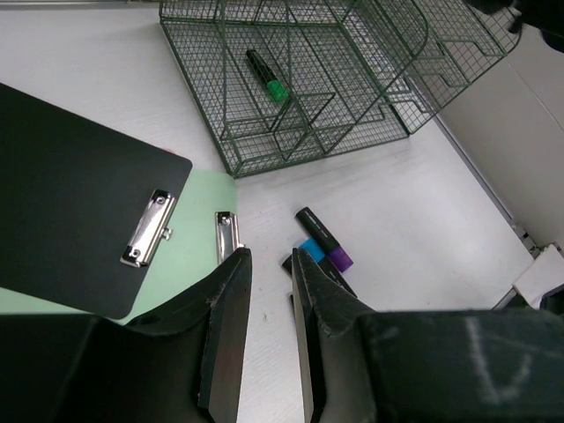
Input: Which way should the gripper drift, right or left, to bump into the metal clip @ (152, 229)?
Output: left
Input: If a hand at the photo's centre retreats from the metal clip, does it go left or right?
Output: right
